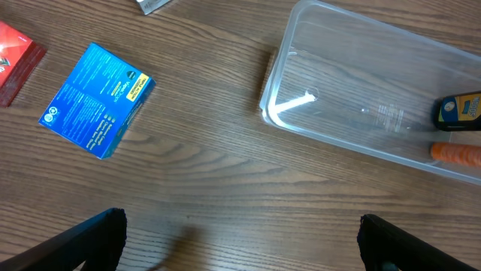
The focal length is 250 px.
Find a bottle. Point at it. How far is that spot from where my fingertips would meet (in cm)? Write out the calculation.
Where the fingertips would meet: at (238, 222), depth ≈ 9.5 cm
Bottle: at (456, 108), depth ≈ 33.1 cm
Ahead = object depth - fingertip depth = 33.1 - 9.5 = 23.6 cm
Right of the fingertips ≈ 29.6 cm
Down from the fingertips ≈ -7.2 cm
Total distance = sqrt(ahead^2 + right^2 + down^2) = sqrt(23.6^2 + 29.6^2 + (-7.2)^2) = 38.5 cm
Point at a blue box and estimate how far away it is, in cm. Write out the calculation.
Location: (106, 89)
Opposite edges: (72, 142), (122, 60)
Size in pixels = sqrt((122 - 72)^2 + (142 - 60)^2) = 96 px
Physical size ≈ 11.0 cm
Depth = focal length * physical size / size in pixels = 250 * 11.0 / 96 = 28.6 cm
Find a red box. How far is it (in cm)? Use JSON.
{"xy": [22, 53], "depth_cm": 27.1}
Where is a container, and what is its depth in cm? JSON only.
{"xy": [361, 75], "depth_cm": 35.1}
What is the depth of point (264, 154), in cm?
33.3
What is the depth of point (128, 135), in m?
0.31
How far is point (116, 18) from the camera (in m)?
0.31
